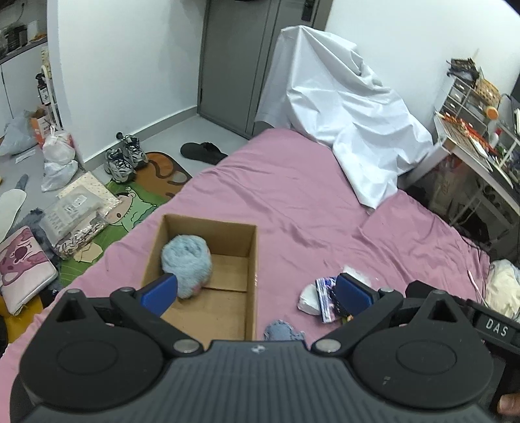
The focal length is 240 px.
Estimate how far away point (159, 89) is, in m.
1.232
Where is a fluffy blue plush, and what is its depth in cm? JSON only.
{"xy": [187, 260], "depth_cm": 33.7}
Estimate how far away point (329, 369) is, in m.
0.049
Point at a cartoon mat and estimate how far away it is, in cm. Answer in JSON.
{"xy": [136, 208], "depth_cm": 100.3}
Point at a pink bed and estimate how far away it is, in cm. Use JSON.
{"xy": [292, 195], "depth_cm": 55.0}
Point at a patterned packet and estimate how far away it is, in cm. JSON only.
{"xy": [325, 293], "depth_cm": 35.1}
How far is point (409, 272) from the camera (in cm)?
43.9
